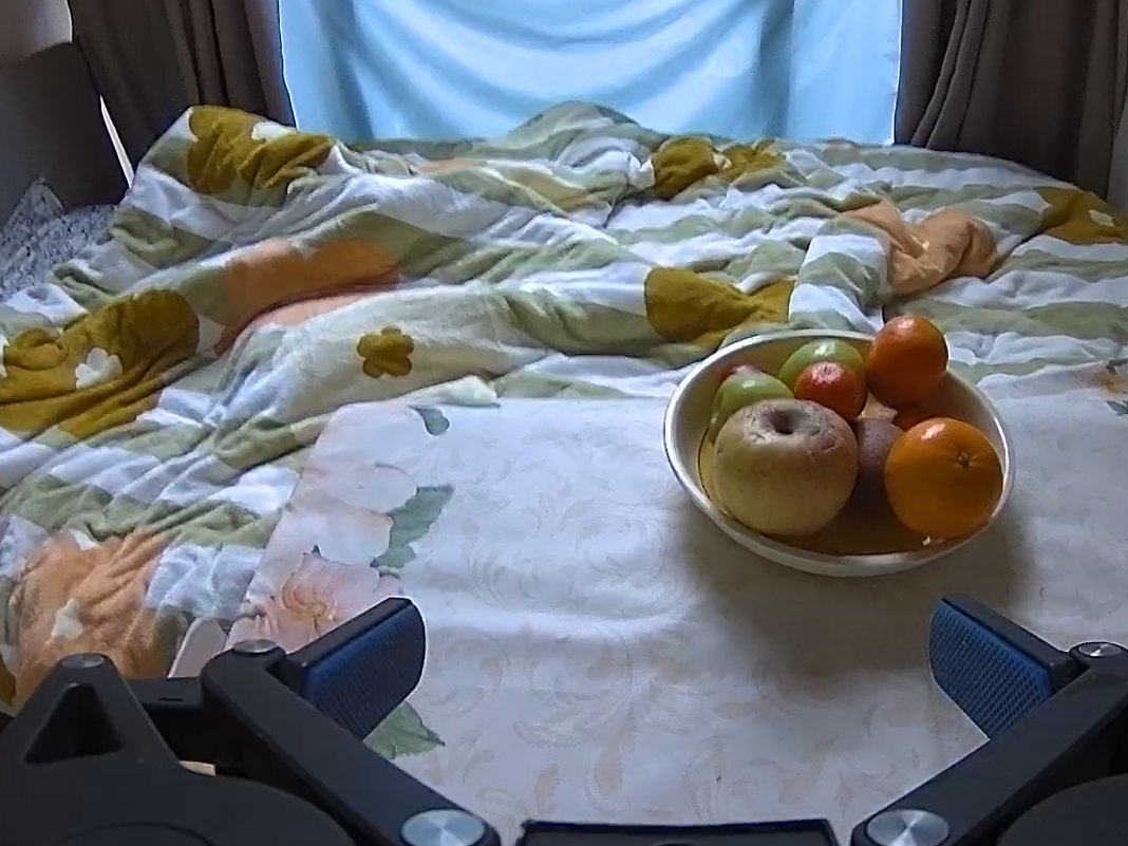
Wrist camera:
Is the large yellow-brown apple too wide to fit in a gripper that opens to 10 centimetres? Reply YES or NO. -> NO
I need the big orange at (944, 477) at the floral cloth at (569, 618). Do I move it left or right in the picture? -> left
Relative to the pale bowl at (839, 549), tell me if the floral cloth at (569, 618) is right or left in the image. -> left
What 3D move in camera directions (left/right, up/down, forward/back) takes the pale bowl at (839, 549) to the position of the large yellow-brown apple at (784, 467)? Give it in centimeters. Count right and down and forward as positive. -> -3.4, -4.4, -4.1
Image-space vertical direction of the big orange at (944, 477) relative to the floral cloth at (569, 618): up or down? -> up
